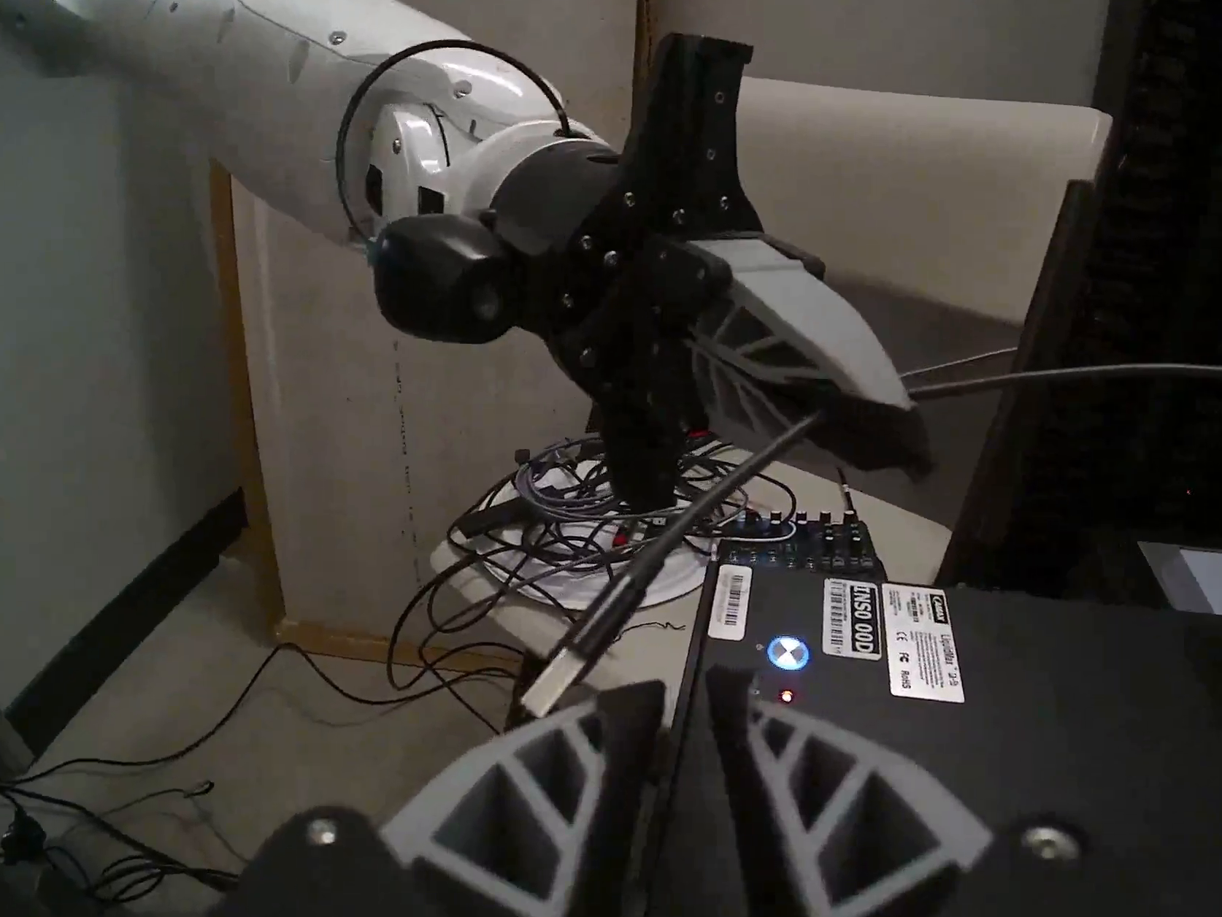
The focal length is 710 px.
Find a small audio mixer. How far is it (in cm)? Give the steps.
Location: (833, 546)
Edges: (727, 529), (874, 546)
Span in pixels = √((874 − 727)² + (546 − 529)²) = 148 px
Physical span ≈ 14.5 cm
Depth = focal length × physical span / span in pixels = 710 × 14.5 / 148 = 69.6 cm
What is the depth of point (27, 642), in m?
0.94
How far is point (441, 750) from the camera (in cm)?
103.2
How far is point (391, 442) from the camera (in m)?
1.07
